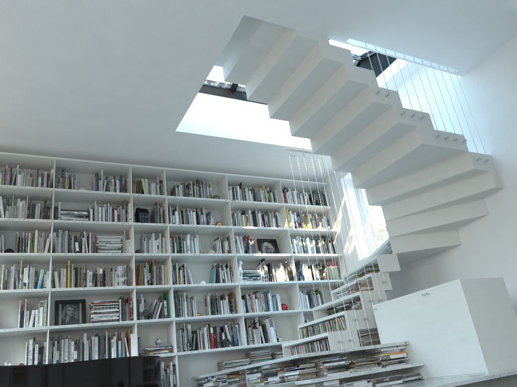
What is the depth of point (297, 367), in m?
3.430
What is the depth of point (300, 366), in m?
3.431
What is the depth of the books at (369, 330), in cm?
552.8
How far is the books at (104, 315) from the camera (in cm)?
479.6
